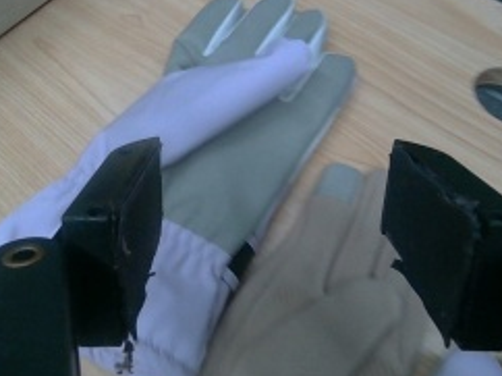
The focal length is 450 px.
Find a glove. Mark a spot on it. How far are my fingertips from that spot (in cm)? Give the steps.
Where the fingertips would meet: at (265, 179), depth ≈ 11.2 cm
Glove: at (316, 341), depth ≈ 19.6 cm
Forward = object depth - fingertip depth = 19.6 - 11.2 = 8.4 cm
Right of the fingertips ≈ 2.9 cm
Down from the fingertips ≈ 7.6 cm
Straight-line distance = sqrt(forward^2 + right^2 + down^2) = sqrt(8.4^2 + 2.9^2 + 7.6^2) = 11.7 cm
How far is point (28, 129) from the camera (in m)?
0.274
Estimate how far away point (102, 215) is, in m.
0.069
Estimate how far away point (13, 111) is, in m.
0.281
